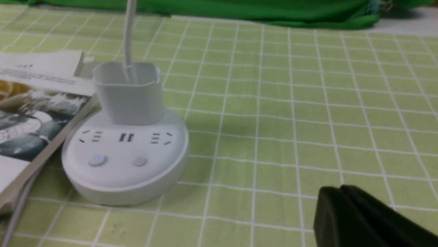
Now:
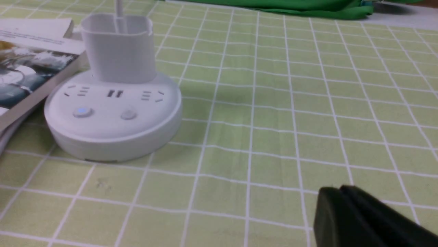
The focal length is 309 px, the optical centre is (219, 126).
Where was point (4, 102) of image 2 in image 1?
[26, 154]
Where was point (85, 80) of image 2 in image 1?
[98, 123]
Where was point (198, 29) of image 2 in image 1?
[203, 50]
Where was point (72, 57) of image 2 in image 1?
[84, 99]
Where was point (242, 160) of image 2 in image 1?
[246, 199]
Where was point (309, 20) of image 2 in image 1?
[314, 32]
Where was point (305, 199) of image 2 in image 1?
[306, 239]
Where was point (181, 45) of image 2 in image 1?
[187, 70]
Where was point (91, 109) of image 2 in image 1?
[105, 157]
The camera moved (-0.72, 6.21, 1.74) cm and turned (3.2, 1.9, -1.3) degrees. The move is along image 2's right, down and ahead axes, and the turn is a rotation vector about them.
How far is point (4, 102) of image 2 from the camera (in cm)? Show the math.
Same point in image 1: (26, 154)
Lens distortion: small
Corrected for the turn = (26, 154) rotated by (-3.2, -1.9, 1.3) degrees = (9, 168)
Parallax in y = 168 - 102 = 66 px
Pixels from centre = 168 - 126 = 42 px
Depth = (focal length * move down - pixels from centre * move ahead) / parallax = (309 * 6.21 - 42 * 1.74) / 66 = (1918.89 - 73.08) / 66 = 1845.81 / 66 = 28.0 cm
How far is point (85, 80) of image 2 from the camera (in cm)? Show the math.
Same point in image 1: (98, 123)
Lens distortion: small
Corrected for the turn = (98, 123) rotated by (-3.2, -1.9, 1.3) degrees = (86, 137)
Parallax in y = 137 - 80 = 57 px
Pixels from centre = 137 - 126 = 11 px
Depth = (focal length * move down - pixels from centre * move ahead) / parallax = (309 * 6.21 - 11 * 1.74) / 57 = (1918.89 - 19.14) / 57 = 1899.75 / 57 = 33.3 cm
